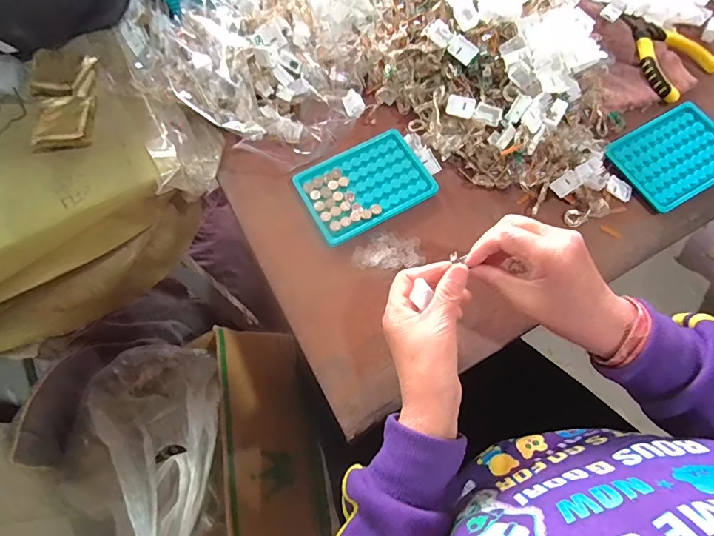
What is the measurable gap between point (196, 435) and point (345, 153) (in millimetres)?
364

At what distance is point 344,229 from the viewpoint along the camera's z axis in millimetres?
440

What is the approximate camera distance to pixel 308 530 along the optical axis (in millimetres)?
616

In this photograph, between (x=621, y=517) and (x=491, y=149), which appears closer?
(x=621, y=517)

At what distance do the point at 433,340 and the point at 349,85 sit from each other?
340mm

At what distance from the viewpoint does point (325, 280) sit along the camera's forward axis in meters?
0.427

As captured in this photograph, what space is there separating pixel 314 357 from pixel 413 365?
119 millimetres

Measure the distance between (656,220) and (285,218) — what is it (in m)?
0.391

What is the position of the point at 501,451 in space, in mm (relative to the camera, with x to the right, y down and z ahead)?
(136, 172, 394)

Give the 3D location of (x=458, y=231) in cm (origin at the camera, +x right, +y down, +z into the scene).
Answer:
(10.7, -3.8, 44.3)

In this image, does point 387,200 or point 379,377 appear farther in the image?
point 387,200

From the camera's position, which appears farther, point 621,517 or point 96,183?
point 96,183

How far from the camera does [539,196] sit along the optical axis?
44.9 centimetres

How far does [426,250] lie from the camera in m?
0.438

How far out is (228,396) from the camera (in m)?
0.627

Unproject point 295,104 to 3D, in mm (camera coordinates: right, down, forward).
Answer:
(-69, -187, 497)

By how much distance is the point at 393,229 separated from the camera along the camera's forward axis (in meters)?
0.450

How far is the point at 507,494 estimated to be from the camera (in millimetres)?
298

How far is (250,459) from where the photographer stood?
60.6 centimetres

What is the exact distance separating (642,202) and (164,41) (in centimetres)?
56.0

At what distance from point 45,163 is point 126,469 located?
35.4 cm

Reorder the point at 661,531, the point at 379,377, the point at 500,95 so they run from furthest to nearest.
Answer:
the point at 500,95 → the point at 379,377 → the point at 661,531

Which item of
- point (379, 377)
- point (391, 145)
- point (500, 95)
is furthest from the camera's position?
point (391, 145)
